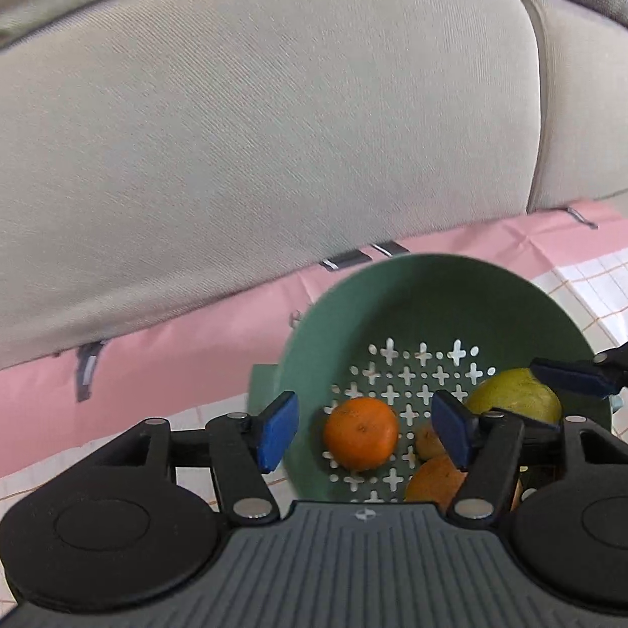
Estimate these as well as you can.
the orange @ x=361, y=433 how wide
approximately 4.8 centimeters

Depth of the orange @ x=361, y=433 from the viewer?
approximately 21.9 centimeters

